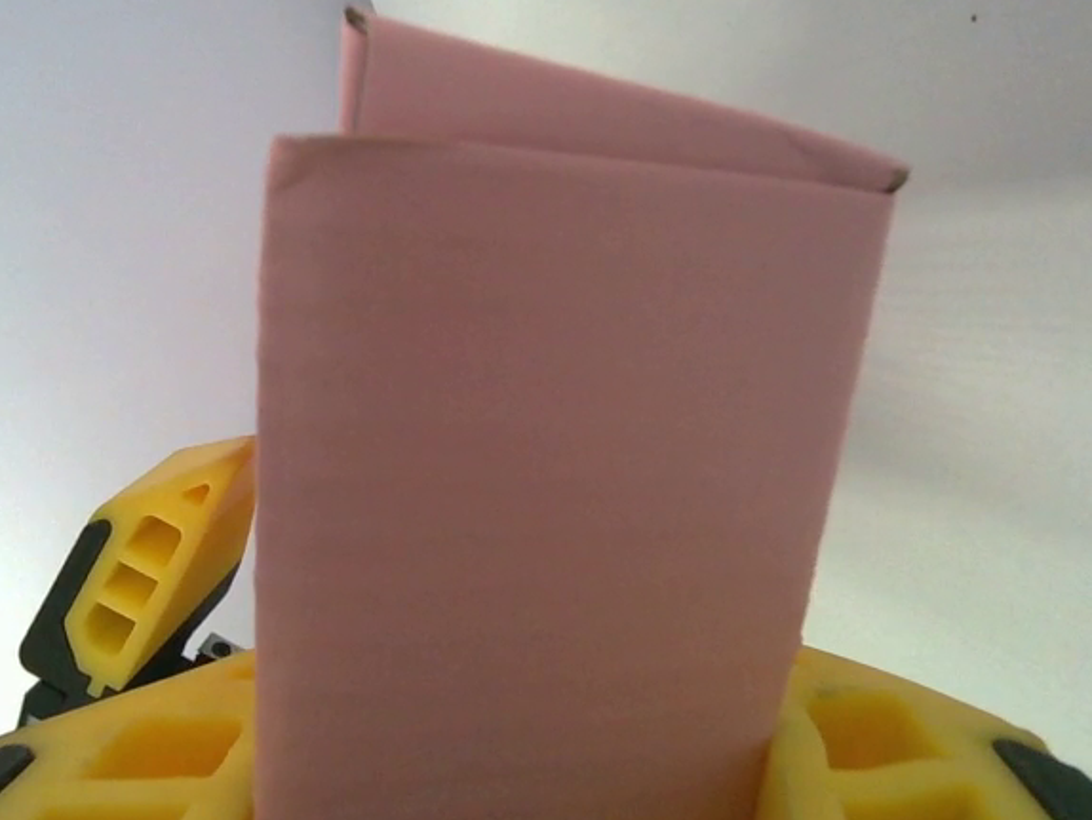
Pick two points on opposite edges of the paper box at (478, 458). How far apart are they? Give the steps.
True size ≈ 4.7 cm
Opposite edges: (259, 409), (820, 536)
Size in the image = √((820 - 259)² + (536 - 409)²) = 575 px
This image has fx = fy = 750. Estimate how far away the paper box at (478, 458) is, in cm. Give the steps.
Distance from the camera = focal length × true size / size in the image = 750 × 4.7 / 575 = 6.1 cm
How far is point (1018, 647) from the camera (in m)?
0.173
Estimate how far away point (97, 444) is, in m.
0.708
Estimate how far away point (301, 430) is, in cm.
5.3
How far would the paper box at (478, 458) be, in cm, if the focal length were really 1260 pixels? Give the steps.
Distance from the camera = focal length × true size / size in the image = 1260 × 4.7 / 575 = 10.3 cm
